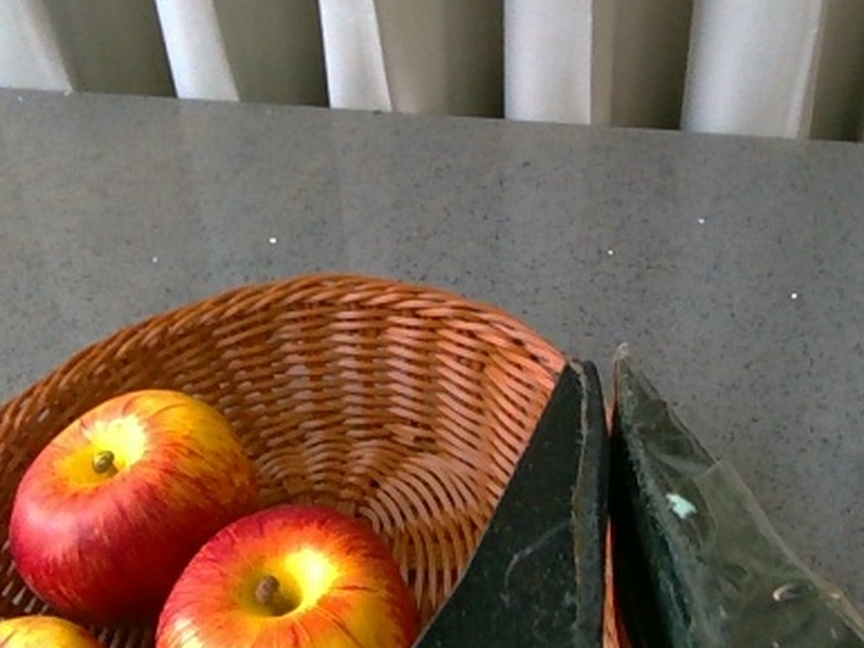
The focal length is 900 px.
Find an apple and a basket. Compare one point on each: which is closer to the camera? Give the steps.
Apple: pixel (288, 622), depth ≈ 23.4 cm
Basket: pixel (384, 400), depth ≈ 37.6 cm
Comparison: 23.4 < 37.6
Answer: apple
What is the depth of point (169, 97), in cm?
68.1
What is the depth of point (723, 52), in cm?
60.0
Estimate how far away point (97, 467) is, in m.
0.284
